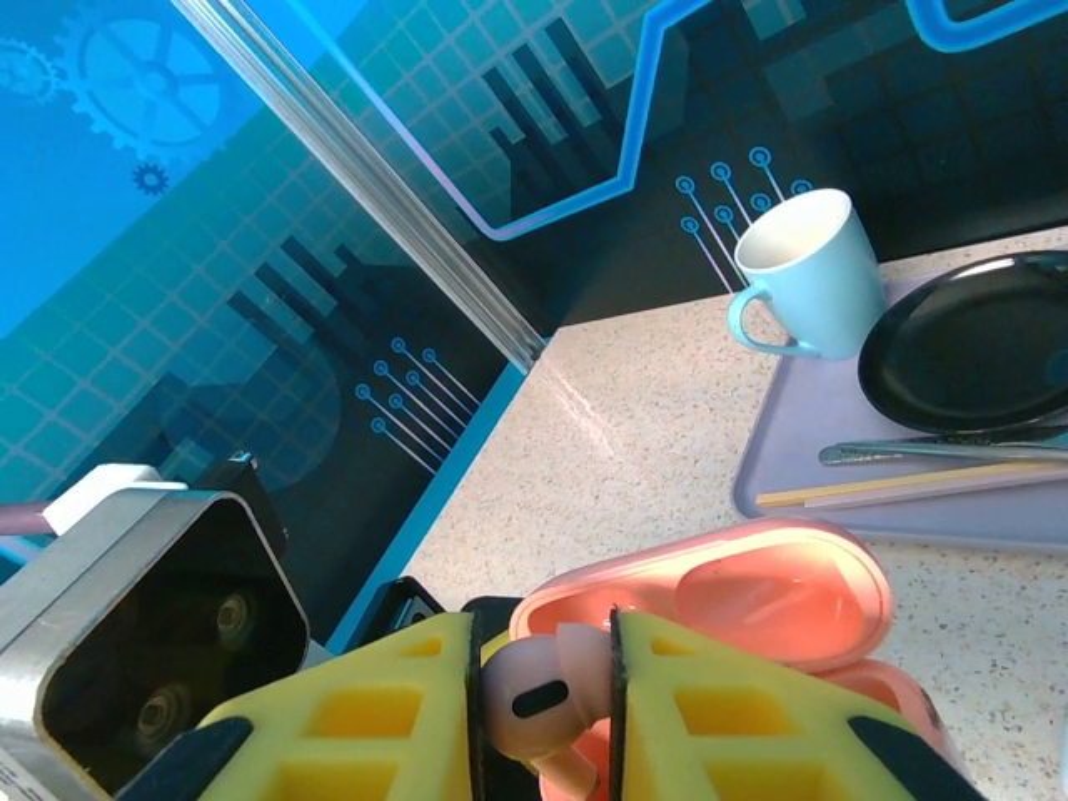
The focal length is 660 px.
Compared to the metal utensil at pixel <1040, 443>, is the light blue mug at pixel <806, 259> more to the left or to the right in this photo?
left
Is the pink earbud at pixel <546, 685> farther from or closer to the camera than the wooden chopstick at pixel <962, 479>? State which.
closer
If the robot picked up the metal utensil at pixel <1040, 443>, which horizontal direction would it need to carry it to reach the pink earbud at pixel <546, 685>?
left
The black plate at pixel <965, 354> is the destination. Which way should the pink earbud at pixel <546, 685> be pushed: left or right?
right
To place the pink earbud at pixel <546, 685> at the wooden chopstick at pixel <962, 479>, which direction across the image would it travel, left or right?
right
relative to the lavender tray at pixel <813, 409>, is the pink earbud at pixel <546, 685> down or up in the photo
down
